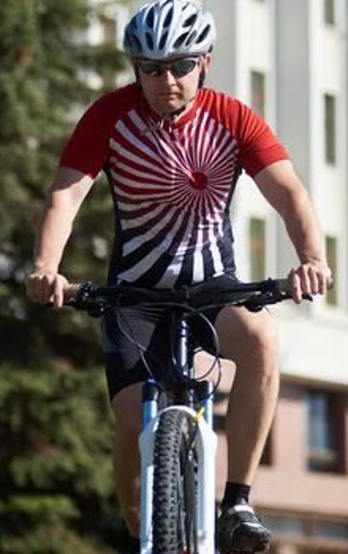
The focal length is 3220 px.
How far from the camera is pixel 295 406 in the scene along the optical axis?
62.6m

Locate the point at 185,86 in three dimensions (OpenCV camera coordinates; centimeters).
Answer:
(4, -62, 1041)

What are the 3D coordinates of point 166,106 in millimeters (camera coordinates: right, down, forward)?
(-23, -552, 10459)

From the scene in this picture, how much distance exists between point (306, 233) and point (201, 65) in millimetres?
652

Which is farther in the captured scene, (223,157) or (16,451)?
(16,451)

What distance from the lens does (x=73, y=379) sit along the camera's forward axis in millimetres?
34315

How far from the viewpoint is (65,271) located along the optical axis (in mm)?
34468

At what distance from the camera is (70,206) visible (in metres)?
10.6

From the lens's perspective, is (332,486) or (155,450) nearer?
(155,450)

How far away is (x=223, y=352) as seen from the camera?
34.5 ft

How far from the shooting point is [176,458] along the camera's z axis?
9.52 metres

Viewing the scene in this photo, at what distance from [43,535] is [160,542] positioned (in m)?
24.7

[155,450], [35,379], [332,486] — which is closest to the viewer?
[155,450]

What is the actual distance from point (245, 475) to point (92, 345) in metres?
24.9

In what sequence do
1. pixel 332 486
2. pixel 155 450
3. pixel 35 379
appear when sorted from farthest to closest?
1. pixel 332 486
2. pixel 35 379
3. pixel 155 450

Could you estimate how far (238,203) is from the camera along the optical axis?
60387mm

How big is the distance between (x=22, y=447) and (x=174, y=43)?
24.7m

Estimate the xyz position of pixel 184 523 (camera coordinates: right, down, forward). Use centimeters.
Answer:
(3, 74, 966)

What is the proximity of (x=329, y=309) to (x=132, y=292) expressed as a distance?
54574 millimetres

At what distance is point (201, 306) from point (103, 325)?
0.65 metres

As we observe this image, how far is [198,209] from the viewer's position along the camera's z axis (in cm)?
1065

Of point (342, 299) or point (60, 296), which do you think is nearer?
point (60, 296)

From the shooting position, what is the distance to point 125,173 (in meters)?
10.6
